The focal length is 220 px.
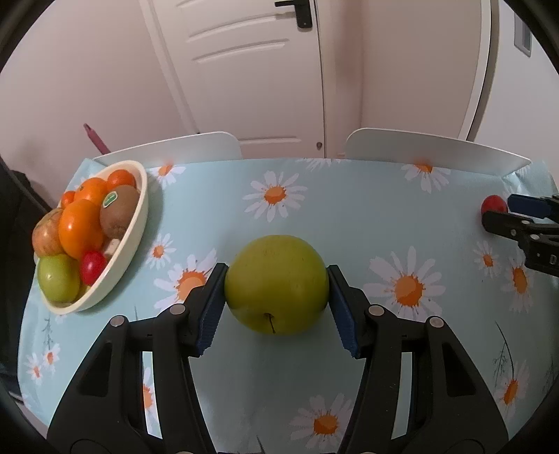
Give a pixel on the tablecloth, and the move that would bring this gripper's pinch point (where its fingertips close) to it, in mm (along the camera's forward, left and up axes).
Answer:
(349,217), offset (30, -55, 32)

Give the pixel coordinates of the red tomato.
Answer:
[493, 204]

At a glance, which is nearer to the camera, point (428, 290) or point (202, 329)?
point (202, 329)

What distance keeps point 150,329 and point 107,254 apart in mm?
161

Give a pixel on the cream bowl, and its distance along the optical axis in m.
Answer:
(135, 224), 0.146 m

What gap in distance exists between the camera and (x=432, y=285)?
0.12 metres

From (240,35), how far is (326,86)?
0.48 m

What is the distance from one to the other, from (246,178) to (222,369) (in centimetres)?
16.2

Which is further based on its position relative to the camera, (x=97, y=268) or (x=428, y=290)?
(x=97, y=268)

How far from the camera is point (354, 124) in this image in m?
1.02

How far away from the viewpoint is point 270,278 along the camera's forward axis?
86mm

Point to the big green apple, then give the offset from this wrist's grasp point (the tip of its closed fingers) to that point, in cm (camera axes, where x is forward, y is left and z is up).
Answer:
[276, 283], offset (-4.5, 0.1, 0.6)

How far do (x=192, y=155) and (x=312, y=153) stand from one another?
43.27 inches

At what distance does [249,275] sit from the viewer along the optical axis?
0.09 metres

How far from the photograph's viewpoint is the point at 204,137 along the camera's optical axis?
20.2 centimetres

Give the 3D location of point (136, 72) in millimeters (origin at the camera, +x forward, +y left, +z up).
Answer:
(680, 668, 667)

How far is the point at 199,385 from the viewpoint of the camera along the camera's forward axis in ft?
0.32

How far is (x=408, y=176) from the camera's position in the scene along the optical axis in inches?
6.84

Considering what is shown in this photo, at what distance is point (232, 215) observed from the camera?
17.8 cm

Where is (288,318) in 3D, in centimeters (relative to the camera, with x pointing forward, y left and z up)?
(8.6, -0.5, -4.5)

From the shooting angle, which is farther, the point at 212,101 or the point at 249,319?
the point at 212,101
